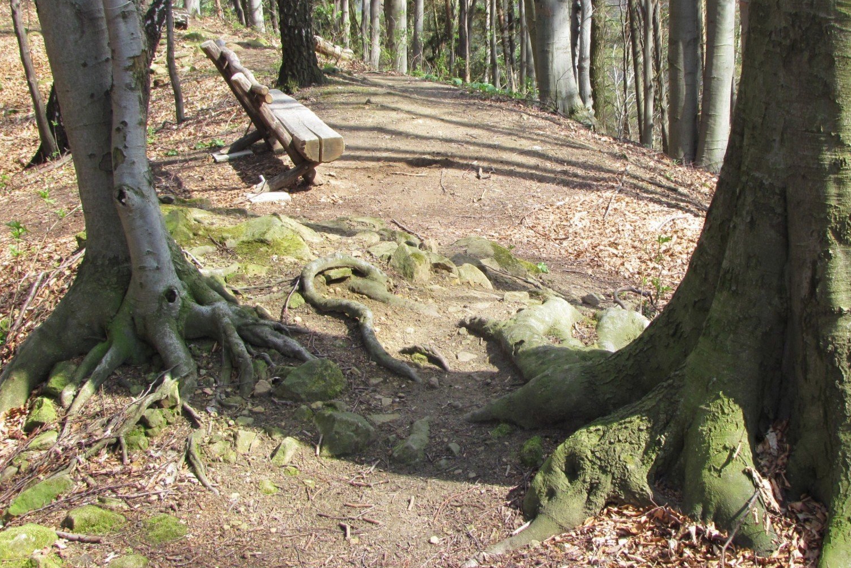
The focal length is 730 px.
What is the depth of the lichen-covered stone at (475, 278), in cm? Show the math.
Edge pixels: (457, 269), (492, 283)
Physical size ≈ 33.1 cm
Apparent size = √((492 − 457)² + (283 − 269)²) = 38 px
Depth = focal length × physical size ÷ apparent size = 730 × 33.1 ÷ 38 = 635.9 cm
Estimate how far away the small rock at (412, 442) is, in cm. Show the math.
Edge pixels: (427, 417), (394, 460)
Physical size ≈ 29.6 cm
Apparent size = √((427 − 394)² + (460 − 417)²) = 54 px
Depth = focal length × physical size ÷ apparent size = 730 × 29.6 ÷ 54 = 400.1 cm
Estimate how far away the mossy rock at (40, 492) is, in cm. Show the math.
Edge pixels: (6, 513), (71, 478)
Physical size ≈ 35.6 cm
Apparent size = √((71 − 6)² + (513 − 478)²) = 74 px
Depth = focal length × physical size ÷ apparent size = 730 × 35.6 ÷ 74 = 351.2 cm
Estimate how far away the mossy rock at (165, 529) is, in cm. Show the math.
Edge pixels: (142, 528), (187, 528)
Physical size ≈ 20.5 cm
Apparent size = 187 − 142 = 45 px
Depth = focal length × physical size ÷ apparent size = 730 × 20.5 ÷ 45 = 332.6 cm
